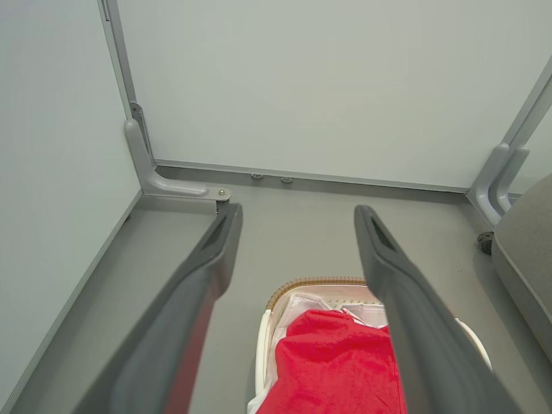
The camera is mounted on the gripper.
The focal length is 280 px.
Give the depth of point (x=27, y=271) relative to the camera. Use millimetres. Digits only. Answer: 375
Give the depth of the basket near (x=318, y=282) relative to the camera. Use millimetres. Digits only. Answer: 452
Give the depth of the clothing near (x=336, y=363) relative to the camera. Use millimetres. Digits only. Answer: 383
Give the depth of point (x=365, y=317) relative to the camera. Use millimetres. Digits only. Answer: 483
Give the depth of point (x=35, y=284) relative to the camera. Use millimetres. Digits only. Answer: 393
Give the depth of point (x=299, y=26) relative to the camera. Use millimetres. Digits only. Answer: 564
